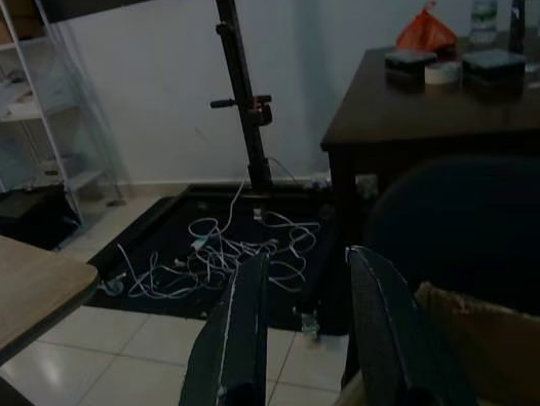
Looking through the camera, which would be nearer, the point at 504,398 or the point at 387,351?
the point at 387,351

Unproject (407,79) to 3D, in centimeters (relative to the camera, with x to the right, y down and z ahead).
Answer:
(34.2, -30.7, 103.2)

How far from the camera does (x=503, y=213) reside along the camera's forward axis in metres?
0.474

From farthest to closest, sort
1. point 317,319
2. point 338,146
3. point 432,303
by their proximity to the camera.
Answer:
point 317,319 > point 338,146 > point 432,303

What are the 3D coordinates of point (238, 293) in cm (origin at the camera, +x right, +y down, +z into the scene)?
(-0.6, 1.9, 8.6)

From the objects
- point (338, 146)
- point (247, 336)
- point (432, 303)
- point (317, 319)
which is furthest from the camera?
point (317, 319)

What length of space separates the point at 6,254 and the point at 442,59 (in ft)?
3.595

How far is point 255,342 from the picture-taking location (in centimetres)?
7.3

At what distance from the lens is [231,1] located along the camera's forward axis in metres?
1.486

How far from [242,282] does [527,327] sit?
47.4 cm

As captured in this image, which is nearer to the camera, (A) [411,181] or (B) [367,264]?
(B) [367,264]

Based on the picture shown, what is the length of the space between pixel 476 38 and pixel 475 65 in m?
0.434

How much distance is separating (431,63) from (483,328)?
74.4cm

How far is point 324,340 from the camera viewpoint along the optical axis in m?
1.191

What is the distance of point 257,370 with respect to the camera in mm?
69

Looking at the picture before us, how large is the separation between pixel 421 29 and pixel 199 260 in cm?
110.7

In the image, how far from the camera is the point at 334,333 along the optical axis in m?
1.200

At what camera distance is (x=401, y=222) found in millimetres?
537

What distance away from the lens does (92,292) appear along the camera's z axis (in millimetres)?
452

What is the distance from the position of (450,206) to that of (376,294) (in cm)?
46.6

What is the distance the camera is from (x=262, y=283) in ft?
0.304

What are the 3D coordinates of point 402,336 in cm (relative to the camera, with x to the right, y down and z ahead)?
(2.3, 2.3, 7.2)

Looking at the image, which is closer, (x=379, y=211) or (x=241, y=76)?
(x=379, y=211)
